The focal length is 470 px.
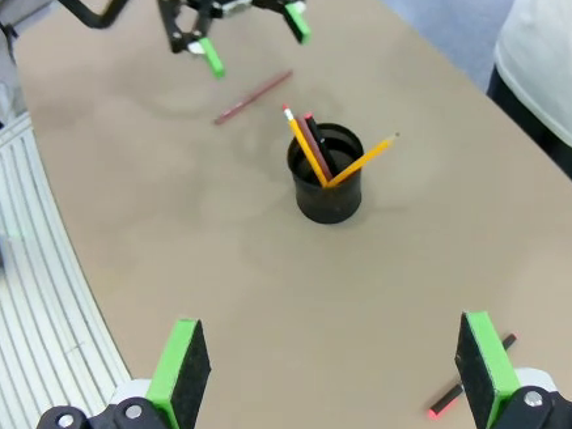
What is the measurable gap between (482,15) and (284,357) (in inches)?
79.42

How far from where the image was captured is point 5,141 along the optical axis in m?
0.889

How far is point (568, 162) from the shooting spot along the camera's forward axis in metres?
0.745

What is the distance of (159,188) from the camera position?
2.073 feet

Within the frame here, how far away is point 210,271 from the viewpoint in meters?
0.575

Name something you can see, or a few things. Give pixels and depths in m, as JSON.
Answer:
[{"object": "darker stick", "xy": [321, 144], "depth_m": 0.528}]

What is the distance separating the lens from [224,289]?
1.846ft

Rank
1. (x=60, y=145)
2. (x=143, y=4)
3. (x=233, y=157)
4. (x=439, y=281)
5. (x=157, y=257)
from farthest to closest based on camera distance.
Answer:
(x=143, y=4)
(x=60, y=145)
(x=233, y=157)
(x=157, y=257)
(x=439, y=281)

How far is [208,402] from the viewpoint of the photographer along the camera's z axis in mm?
510

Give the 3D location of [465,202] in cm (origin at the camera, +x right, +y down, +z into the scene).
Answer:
(22.5, -1.5, 56.9)

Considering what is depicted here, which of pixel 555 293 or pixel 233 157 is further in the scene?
pixel 233 157

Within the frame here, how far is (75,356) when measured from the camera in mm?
685

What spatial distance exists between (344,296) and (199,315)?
17.3 cm

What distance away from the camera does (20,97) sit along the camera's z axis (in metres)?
2.030

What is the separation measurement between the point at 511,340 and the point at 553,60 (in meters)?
0.441

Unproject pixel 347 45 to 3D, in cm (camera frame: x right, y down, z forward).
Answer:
(9.3, -26.1, 69.7)

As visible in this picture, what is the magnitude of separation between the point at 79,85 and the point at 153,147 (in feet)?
0.703

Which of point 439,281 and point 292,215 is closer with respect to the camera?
point 439,281
